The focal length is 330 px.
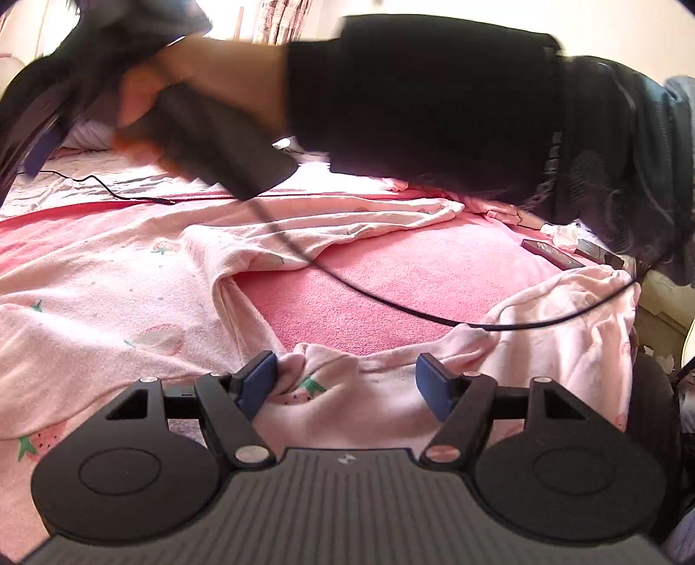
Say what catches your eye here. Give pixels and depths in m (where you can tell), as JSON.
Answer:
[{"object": "black cable", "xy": [391, 304]}, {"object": "pink blanket", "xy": [391, 283], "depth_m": 0.274}, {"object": "garment", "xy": [330, 391], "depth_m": 0.129}]

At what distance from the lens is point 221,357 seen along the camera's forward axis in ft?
0.469

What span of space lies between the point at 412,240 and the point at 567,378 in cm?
25.8

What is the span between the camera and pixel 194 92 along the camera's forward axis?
11.4cm

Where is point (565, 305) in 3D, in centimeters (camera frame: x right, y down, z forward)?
(21.2, 2.2, 26.7)

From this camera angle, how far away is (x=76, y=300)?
164 millimetres

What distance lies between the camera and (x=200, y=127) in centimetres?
11.9

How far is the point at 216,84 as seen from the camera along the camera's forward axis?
0.382ft

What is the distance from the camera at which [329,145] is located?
14.0 centimetres

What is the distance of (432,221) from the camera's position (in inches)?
19.05

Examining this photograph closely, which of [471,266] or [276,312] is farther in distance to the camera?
[471,266]

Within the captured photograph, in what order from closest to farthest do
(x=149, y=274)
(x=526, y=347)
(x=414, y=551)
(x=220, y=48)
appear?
1. (x=414, y=551)
2. (x=220, y=48)
3. (x=526, y=347)
4. (x=149, y=274)

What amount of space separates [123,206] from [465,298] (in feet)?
1.343

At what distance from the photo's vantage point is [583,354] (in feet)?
0.585

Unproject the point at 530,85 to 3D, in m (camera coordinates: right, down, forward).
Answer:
(0.079, -0.086, 0.106)

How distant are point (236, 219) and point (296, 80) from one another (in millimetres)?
237

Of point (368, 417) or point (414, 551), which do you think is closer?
point (414, 551)

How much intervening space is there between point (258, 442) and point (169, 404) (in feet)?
0.137
